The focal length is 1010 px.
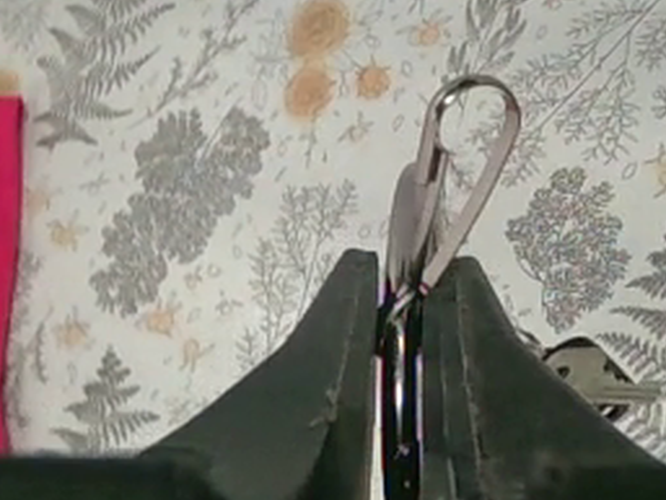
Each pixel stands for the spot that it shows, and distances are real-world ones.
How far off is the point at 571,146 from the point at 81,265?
11.13 inches

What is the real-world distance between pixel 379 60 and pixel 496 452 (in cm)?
46.5

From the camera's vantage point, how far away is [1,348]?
575mm

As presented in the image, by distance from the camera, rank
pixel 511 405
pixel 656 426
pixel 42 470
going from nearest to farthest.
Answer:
pixel 42 470, pixel 511 405, pixel 656 426

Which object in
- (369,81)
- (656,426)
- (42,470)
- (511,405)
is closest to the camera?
(42,470)

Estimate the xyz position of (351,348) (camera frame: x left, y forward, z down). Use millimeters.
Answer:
(-2, 104, 10)

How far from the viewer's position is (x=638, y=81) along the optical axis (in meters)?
0.453

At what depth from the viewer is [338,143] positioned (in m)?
0.522

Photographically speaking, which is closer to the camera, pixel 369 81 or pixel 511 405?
pixel 511 405

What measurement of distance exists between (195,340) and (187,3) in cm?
21.3

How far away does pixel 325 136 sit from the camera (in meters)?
0.528

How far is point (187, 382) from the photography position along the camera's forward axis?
0.518 metres

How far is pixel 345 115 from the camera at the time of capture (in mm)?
526

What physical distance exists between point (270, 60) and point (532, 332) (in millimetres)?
225

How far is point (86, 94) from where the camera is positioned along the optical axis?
24.62 inches

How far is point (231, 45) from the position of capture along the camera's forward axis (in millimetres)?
582

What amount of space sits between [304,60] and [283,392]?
0.474m

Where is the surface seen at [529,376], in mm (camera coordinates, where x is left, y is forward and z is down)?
(-19, 95, 12)

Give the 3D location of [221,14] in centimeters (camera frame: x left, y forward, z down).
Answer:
(6.5, 59.4, -14.0)

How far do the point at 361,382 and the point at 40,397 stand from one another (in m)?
0.493

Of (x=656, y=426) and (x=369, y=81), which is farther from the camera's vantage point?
(x=369, y=81)

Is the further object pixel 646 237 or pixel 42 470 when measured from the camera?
pixel 646 237

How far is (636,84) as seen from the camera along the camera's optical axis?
1.487 feet
